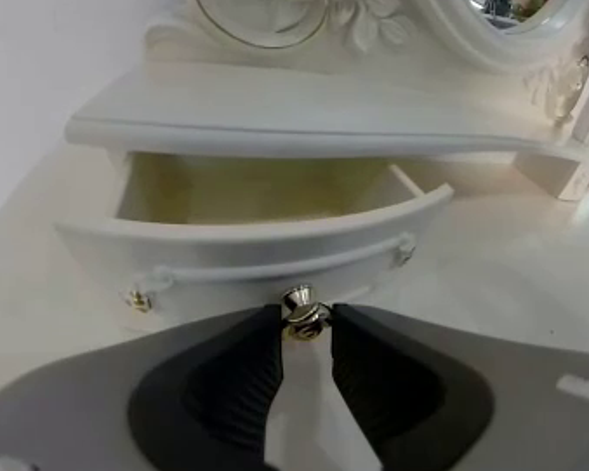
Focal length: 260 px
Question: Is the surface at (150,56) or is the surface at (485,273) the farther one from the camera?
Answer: The surface at (485,273).

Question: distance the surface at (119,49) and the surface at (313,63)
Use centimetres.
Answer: 18.2 cm.

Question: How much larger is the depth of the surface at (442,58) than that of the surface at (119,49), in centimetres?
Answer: 3.8 cm.

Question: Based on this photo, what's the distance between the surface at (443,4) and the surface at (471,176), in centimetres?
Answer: 21.6 cm.

